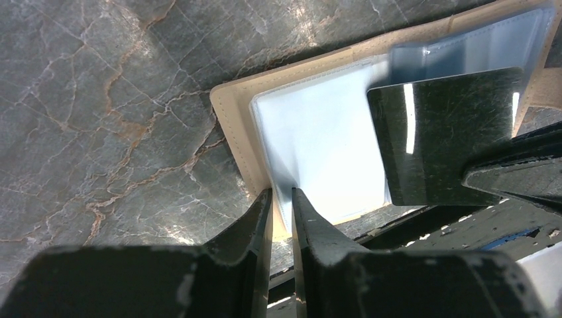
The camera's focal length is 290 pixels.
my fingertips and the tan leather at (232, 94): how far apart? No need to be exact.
2 inches
